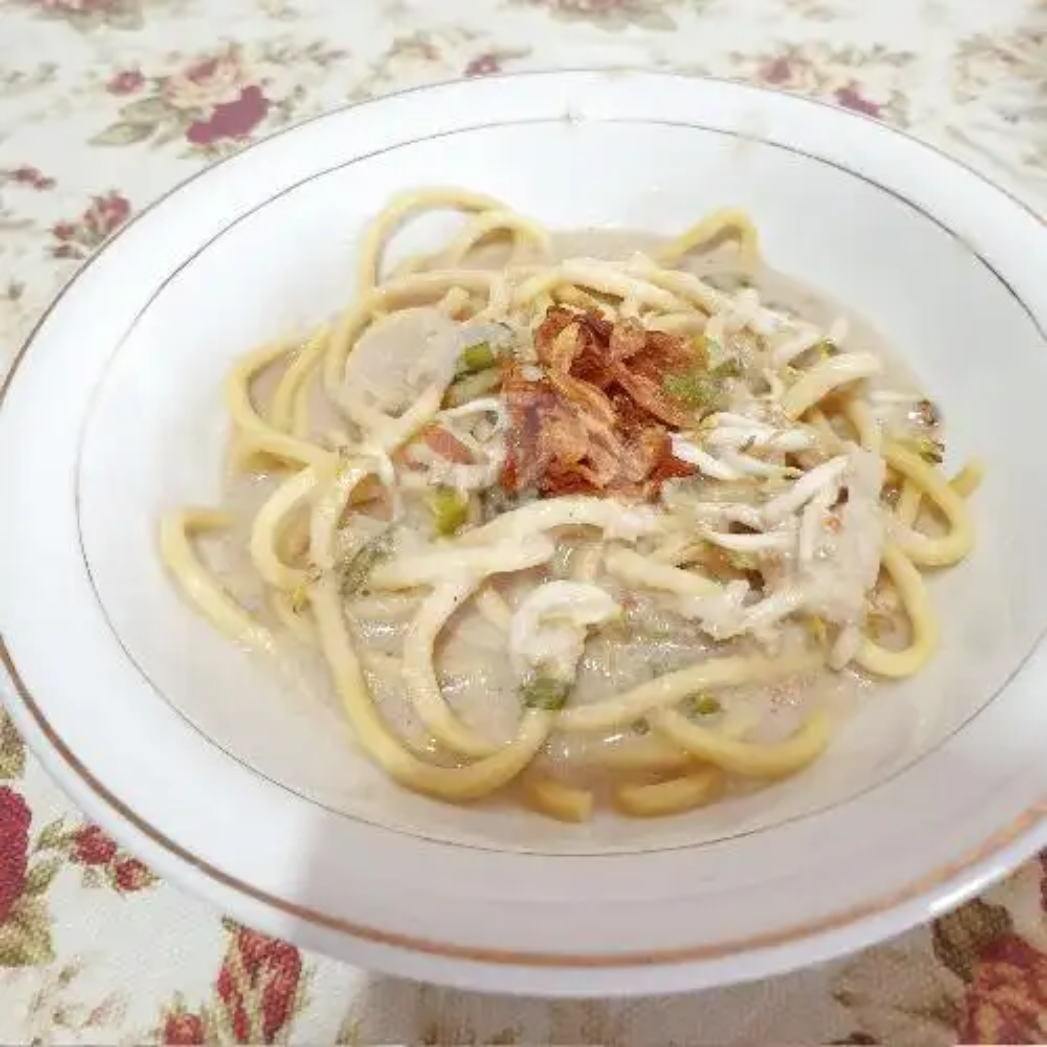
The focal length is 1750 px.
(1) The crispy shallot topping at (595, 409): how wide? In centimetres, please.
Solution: roughly 4.0 cm
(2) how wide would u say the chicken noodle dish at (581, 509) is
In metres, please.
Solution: It measures about 0.148 m.
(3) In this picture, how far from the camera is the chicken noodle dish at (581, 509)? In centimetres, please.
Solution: 31.7 cm or so.
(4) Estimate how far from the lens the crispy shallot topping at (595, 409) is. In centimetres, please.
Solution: That's 32.4 cm.
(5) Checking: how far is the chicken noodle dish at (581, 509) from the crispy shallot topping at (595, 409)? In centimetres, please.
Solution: I get 2.0 cm.
